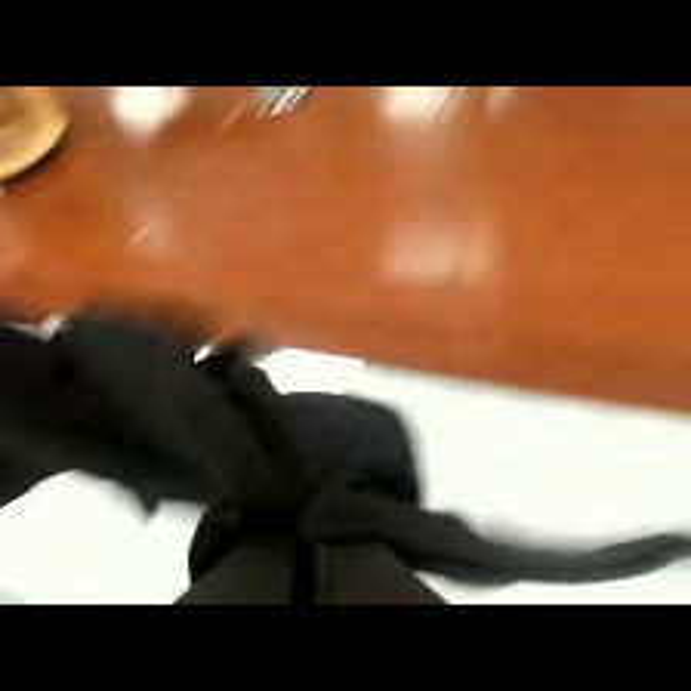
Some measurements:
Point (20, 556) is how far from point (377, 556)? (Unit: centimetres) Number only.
74.9
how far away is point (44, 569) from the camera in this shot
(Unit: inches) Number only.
30.8
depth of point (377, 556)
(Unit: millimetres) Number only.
151
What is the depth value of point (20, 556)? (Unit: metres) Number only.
0.803
